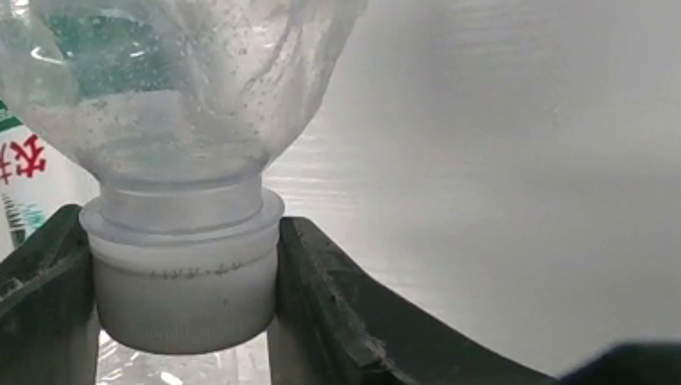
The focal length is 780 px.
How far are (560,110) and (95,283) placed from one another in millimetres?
173

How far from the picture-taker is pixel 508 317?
0.259 m

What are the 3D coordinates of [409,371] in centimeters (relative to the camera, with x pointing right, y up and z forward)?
(0.6, -1.7, 7.9)

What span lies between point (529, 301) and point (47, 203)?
0.495 feet

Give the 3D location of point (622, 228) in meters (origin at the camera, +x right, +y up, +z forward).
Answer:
(0.082, -0.010, 0.251)

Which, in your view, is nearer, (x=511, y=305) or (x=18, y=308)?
(x=18, y=308)

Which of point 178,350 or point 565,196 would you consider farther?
point 565,196

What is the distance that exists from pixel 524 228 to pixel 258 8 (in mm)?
182

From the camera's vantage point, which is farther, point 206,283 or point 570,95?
point 570,95

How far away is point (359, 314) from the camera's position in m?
0.097

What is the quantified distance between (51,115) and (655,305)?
0.685 ft

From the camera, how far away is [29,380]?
0.080 metres

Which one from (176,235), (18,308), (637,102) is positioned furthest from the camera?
(637,102)

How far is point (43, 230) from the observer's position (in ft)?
0.410

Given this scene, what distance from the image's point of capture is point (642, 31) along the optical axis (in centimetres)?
24.4

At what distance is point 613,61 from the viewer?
0.246m

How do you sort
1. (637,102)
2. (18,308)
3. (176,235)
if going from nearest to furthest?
(18,308) → (176,235) → (637,102)

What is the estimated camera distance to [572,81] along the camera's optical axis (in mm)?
248

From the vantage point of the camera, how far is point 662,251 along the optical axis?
0.250m

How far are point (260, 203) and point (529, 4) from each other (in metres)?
0.159

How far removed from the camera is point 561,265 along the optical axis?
255 mm

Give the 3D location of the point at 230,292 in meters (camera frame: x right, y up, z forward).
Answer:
(-0.016, -0.015, 0.113)
